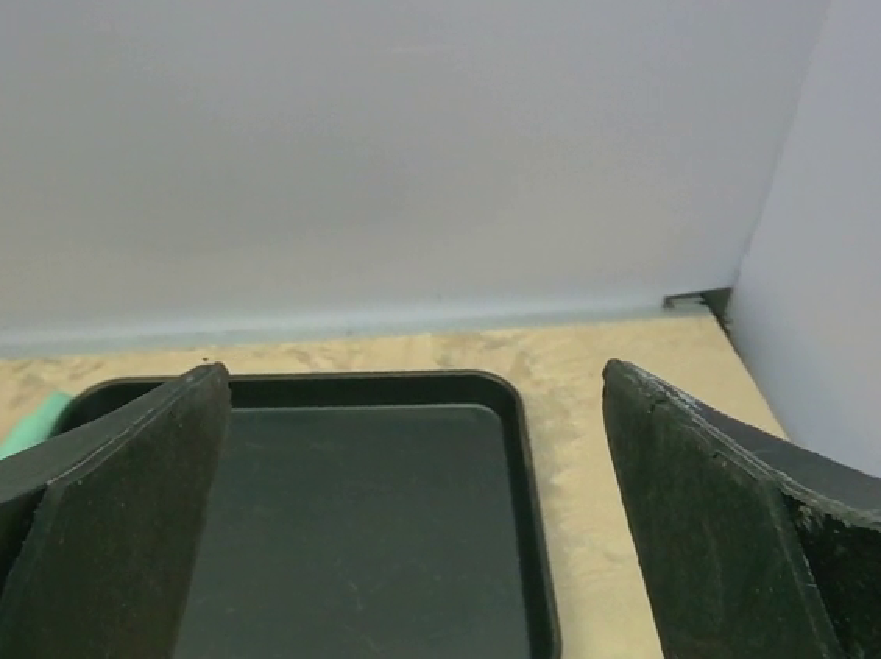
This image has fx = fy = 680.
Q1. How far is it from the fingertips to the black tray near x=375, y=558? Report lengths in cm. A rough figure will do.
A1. 31

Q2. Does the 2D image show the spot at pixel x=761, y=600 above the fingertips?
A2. no

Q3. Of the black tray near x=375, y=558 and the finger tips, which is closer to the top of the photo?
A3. the finger tips

